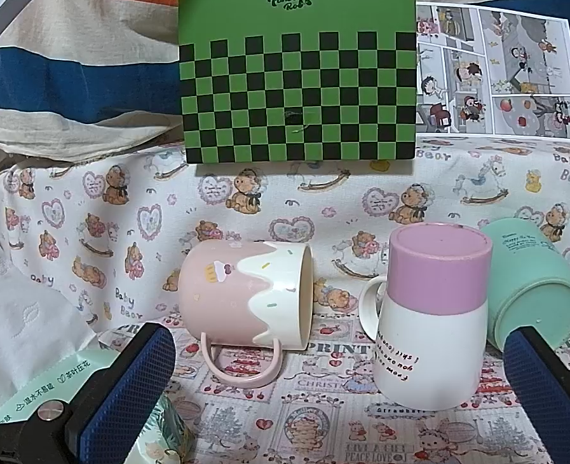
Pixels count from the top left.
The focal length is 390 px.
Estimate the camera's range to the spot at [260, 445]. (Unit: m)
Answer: 0.210 meters.
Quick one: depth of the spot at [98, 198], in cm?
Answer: 34.5 centimeters.
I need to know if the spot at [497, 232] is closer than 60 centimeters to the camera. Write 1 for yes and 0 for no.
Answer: 1
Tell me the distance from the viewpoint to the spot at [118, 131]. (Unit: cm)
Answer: 35.6 centimeters.
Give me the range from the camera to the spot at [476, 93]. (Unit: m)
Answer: 0.351 meters.
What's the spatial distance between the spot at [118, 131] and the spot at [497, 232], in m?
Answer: 0.359 meters.
